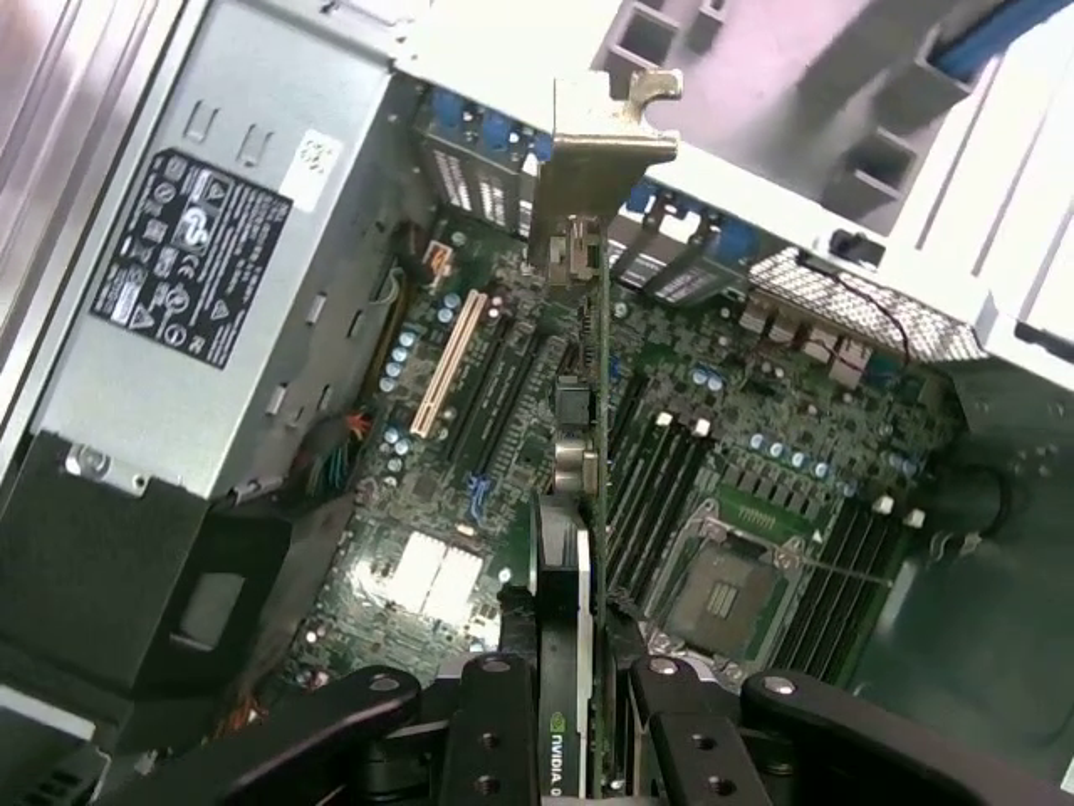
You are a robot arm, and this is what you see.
### How far away does the motherboard sit from the point where this was shot in centimeters? Round it. Just the number.
38

### How much is the width of the power supply label in centimeters? Round it. Just the number.
5

### how far away is the power supply label from the camera in this shot
Give it in centimeters. Round it. Just the number.
23

